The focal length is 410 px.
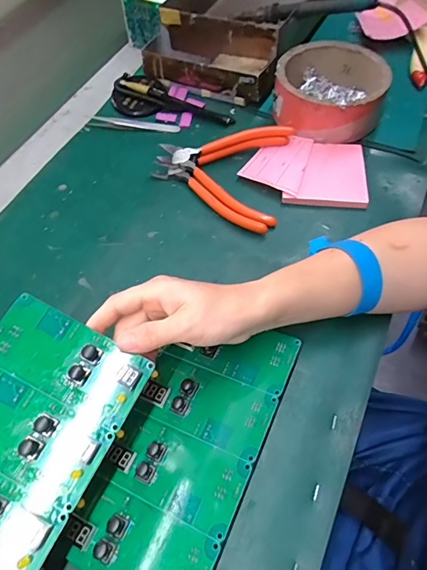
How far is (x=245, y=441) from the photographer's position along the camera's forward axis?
287 mm

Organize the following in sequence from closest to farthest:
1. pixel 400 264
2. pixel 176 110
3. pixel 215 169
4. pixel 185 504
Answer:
pixel 185 504 → pixel 400 264 → pixel 215 169 → pixel 176 110

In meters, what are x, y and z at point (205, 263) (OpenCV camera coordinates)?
(-0.007, -0.020, 0.388)

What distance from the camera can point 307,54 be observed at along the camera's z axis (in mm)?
502

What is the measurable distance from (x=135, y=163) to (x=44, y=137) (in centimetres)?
12.0

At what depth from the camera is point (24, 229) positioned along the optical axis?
41.4 cm

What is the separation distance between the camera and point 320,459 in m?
0.297

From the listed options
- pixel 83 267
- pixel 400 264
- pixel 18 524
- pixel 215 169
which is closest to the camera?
pixel 18 524

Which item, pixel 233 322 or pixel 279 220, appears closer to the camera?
pixel 233 322

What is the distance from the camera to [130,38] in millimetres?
566

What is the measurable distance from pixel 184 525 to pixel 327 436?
119 mm

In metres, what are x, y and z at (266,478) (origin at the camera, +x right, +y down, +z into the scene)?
(0.038, 0.138, 0.292)

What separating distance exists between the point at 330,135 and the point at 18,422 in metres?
0.401

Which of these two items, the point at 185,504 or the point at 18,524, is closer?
the point at 18,524

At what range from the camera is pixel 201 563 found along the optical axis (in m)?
0.249

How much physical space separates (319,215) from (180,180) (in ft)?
0.493

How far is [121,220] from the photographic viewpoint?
420mm

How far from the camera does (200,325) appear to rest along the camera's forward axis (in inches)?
10.42

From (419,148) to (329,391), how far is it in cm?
30.5

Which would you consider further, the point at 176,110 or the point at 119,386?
the point at 176,110

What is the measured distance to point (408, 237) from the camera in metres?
0.317

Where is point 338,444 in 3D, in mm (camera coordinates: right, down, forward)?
(92, 117, 301)

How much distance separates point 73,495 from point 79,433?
0.035 m
